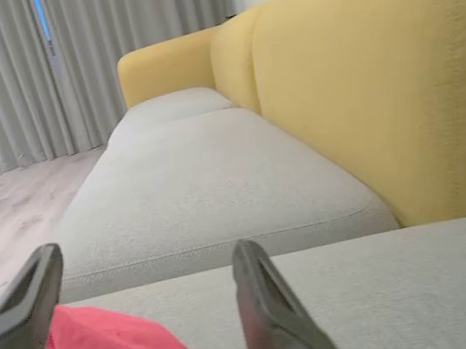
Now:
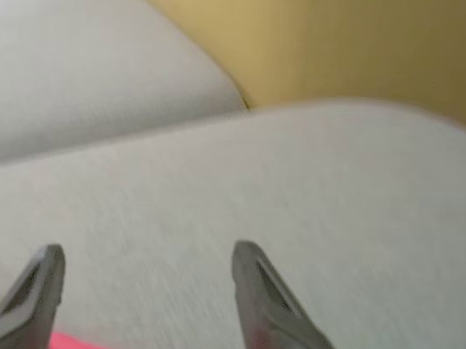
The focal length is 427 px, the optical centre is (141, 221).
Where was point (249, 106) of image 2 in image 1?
[401, 222]
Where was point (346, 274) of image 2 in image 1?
out of view
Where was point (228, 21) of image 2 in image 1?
[369, 145]
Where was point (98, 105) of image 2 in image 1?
[255, 224]
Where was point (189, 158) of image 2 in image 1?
[359, 272]
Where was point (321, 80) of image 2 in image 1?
out of view
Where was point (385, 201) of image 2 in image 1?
out of view
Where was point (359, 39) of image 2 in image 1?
out of view
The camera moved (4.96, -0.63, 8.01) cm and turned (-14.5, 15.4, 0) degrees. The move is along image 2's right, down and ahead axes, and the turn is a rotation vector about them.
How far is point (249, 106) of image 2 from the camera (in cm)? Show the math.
Same point in image 1: (401, 222)
Lens distortion: small
With the camera's turn undone = (401, 222) rotated by (14.5, -15.4, 0) degrees = (268, 117)
Disparity in x = 268 - 249 = 19 px
Pixels from centre = 268 - 141 = 127 px
Depth = (focal length * move right - pixels from centre * move ahead) / disparity = (427 * 4.96 - 127 * 8.01) / 19 = (2117.92 - 1017.27) / 19 = 1100.65 / 19 = 57.9 cm
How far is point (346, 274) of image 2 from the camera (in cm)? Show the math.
Same point in image 1: out of view, so can't triangulate
Depth by eye ~ 22.3 cm
